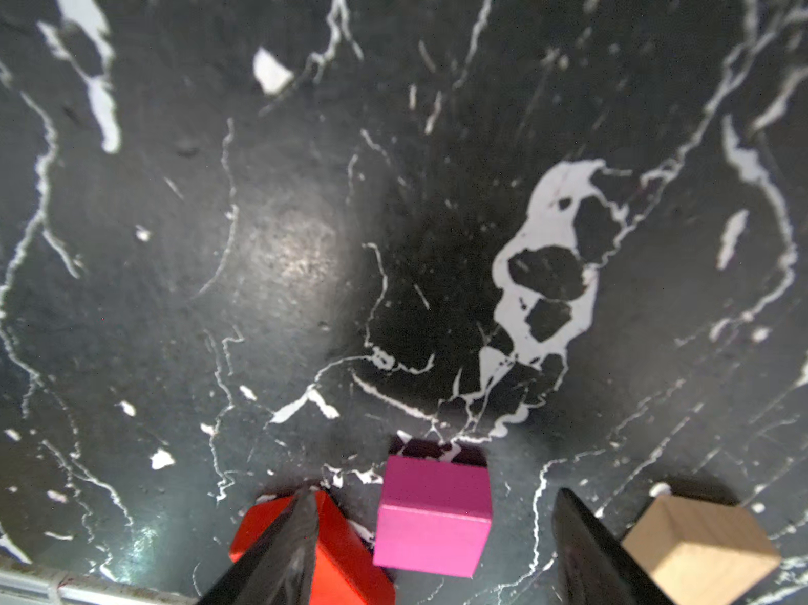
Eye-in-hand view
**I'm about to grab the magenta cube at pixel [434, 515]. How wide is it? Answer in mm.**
30 millimetres

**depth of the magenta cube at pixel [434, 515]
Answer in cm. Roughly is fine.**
9 centimetres

